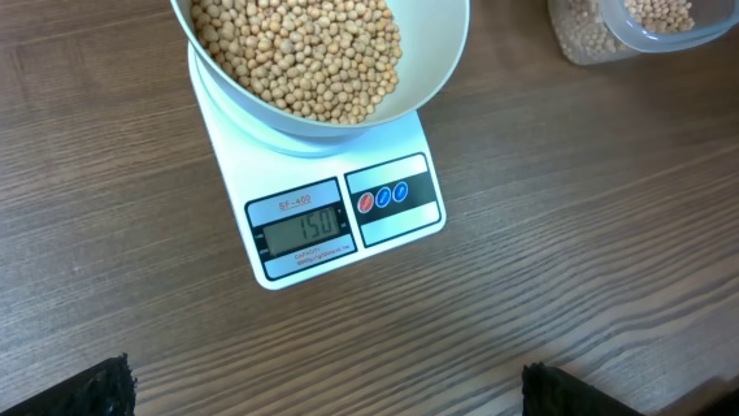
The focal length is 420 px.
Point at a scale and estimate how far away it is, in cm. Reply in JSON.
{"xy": [335, 196], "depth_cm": 29.8}
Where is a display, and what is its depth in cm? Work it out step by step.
Pixel: (309, 228)
Edges: (268, 242), (336, 220)
Size in pixels = sqrt((336 - 268)**2 + (242 - 220)**2) = 71 px
True size ~ 5.0 cm
Depth = focal length * true size / size in pixels = 420 * 5.0 / 71 = 29.6 cm
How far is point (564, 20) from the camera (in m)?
0.375
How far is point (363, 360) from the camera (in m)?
0.311
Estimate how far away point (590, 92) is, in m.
0.401
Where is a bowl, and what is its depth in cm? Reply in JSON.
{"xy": [434, 21], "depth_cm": 26.6}
